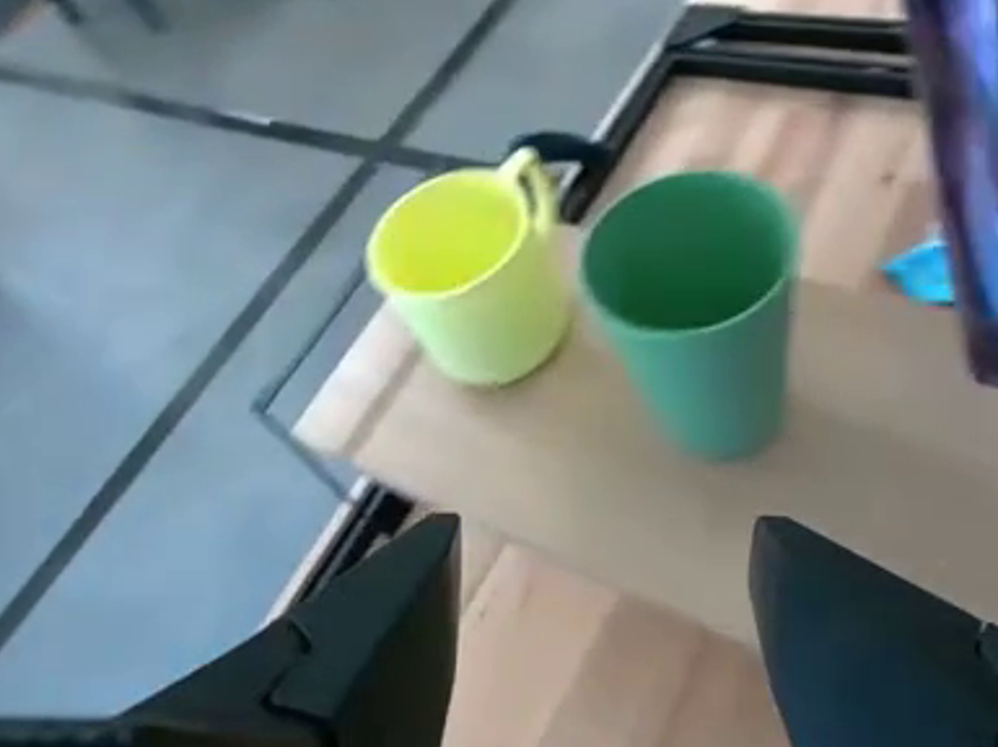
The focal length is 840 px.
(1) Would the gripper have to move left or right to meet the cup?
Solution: right
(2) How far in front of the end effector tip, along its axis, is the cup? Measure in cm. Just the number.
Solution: 28.3
